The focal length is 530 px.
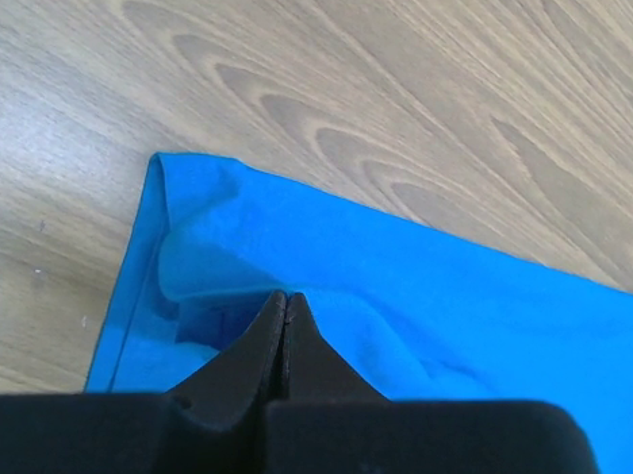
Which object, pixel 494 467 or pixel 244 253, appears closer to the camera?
pixel 494 467

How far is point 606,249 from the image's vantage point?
0.405 m

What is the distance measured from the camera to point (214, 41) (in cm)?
25.9

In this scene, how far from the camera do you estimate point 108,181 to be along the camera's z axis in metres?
0.242

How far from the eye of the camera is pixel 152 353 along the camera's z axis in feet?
0.837

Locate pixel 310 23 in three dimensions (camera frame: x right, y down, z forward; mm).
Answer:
(-3, -114, 281)

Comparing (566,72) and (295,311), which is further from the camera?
(566,72)

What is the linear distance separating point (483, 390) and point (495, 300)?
0.061 meters

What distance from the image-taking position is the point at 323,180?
0.958ft

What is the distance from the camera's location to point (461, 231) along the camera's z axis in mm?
338

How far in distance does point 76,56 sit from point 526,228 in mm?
293

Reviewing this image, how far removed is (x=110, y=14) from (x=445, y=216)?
0.712 ft

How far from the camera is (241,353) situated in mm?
98

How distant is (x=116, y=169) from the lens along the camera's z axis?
9.58 inches

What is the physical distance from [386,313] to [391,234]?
0.155ft

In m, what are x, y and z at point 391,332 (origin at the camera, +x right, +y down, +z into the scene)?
(0.045, 0.057, 0.317)

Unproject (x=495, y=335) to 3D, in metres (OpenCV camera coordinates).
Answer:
(0.120, 0.066, 0.354)

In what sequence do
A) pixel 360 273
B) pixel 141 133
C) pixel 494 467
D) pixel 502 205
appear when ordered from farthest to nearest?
pixel 502 205
pixel 360 273
pixel 141 133
pixel 494 467

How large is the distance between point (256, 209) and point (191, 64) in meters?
0.078

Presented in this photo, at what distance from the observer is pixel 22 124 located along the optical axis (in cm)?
22.5

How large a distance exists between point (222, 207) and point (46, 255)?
0.270ft

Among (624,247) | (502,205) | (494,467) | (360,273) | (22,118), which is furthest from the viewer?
(624,247)

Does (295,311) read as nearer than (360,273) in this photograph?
Yes
